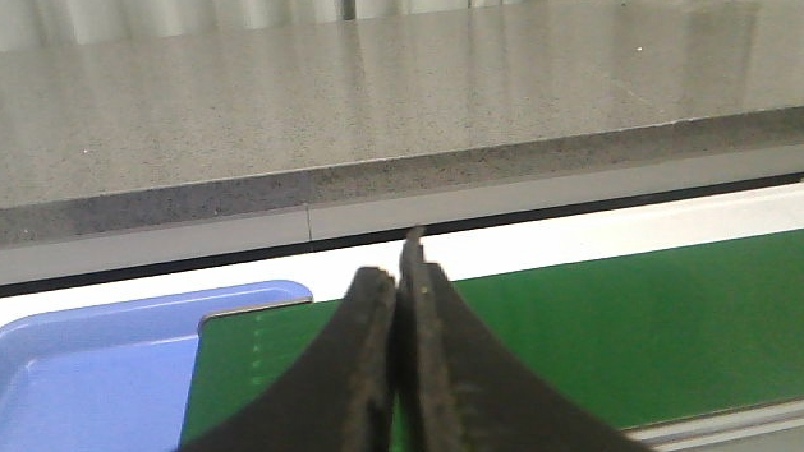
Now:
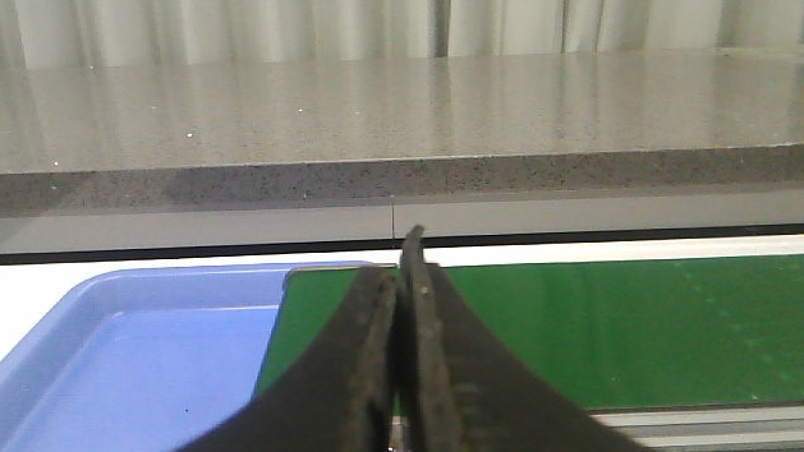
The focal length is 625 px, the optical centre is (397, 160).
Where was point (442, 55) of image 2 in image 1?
[350, 18]
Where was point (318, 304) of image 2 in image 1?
[234, 355]
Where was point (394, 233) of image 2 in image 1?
[311, 235]
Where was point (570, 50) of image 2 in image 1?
[477, 4]
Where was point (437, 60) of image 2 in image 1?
[346, 25]
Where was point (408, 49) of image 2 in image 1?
[315, 12]
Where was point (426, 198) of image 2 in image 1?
[339, 202]
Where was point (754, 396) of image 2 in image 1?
[634, 420]
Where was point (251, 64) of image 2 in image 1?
[148, 39]
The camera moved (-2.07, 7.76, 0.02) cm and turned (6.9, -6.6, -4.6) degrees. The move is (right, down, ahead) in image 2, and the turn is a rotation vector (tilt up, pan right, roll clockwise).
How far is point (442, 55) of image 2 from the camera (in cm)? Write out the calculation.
In image 1: (350, 18)
Lens distortion: small
With the camera's turn undone = (350, 18) rotated by (-6.9, 6.6, 4.6) degrees = (431, 95)
Disparity in y = 95 - 55 = 40 px
Pixels from centre = 95 - 160 = -65 px
Depth = (focal length · move down - pixels from centre · move ahead) / disparity = (625 · 7.76 - (-65) · 0.02) / 40 = (4850 - (-1.3)) / 40 = 4851.3 / 40 = 121.3 cm
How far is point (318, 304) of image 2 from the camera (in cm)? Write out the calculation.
In image 1: (234, 355)
Lens distortion: small
With the camera's turn undone = (234, 355) rotated by (-6.9, 6.6, 4.6) degrees = (285, 424)
Disparity in y = 424 - 304 = 120 px
Pixels from centre = 424 - 160 = 264 px
Depth = (focal length · move down - pixels from centre · move ahead) / disparity = (625 · 7.76 - 264 · 0.02) / 120 = (4850 - 5.28) / 120 = 4844.72 / 120 = 40.4 cm
